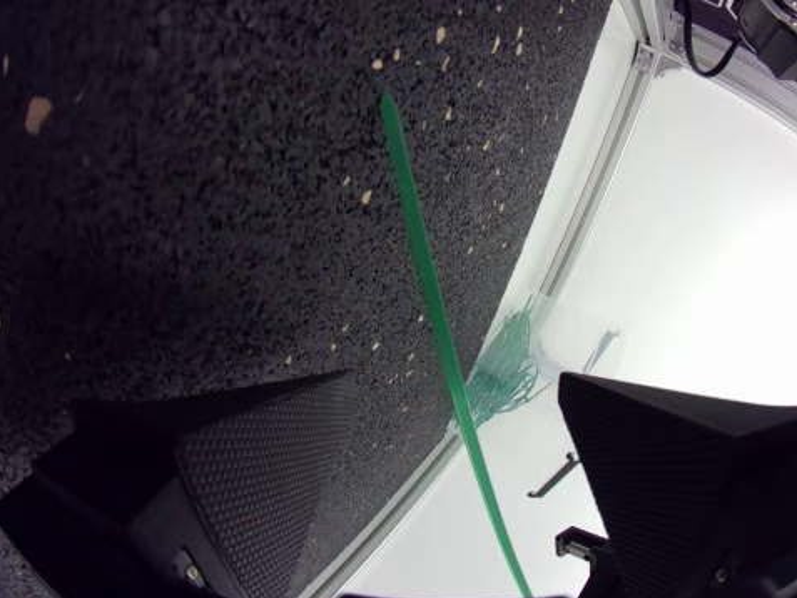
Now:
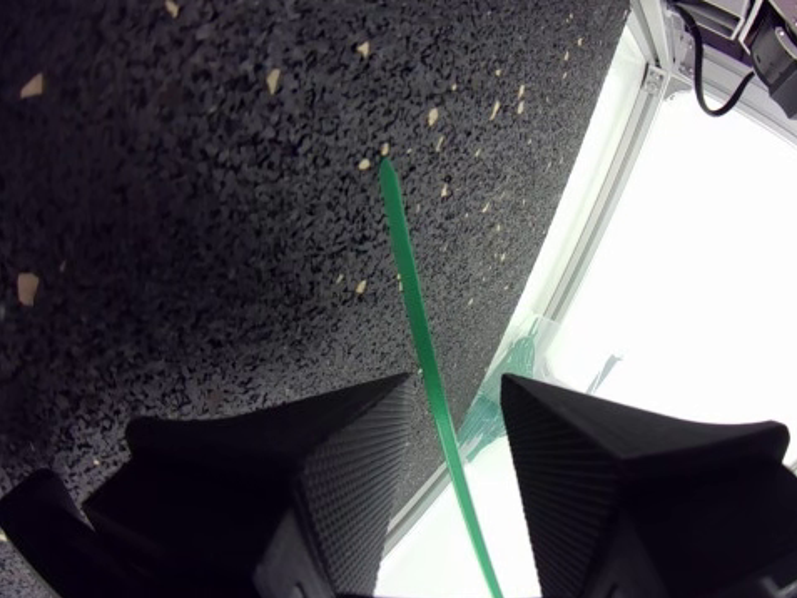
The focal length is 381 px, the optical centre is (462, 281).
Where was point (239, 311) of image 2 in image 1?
[245, 191]
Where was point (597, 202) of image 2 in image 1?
[590, 179]
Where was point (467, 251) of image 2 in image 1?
[468, 189]
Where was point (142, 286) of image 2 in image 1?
[154, 137]
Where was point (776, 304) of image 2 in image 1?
[770, 280]
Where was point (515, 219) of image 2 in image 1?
[513, 168]
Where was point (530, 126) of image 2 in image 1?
[528, 71]
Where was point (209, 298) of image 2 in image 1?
[218, 167]
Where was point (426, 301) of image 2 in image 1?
[429, 235]
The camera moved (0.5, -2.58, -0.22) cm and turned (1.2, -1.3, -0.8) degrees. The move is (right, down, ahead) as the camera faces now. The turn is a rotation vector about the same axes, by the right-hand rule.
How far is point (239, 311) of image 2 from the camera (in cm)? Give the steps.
Match in image 1: (245, 191)
Lens distortion: too large to triangulate
Estimated depth: about 7.6 cm
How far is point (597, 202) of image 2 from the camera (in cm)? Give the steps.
Match in image 1: (590, 179)
Lens distortion: too large to triangulate
Estimated depth: about 61.4 cm
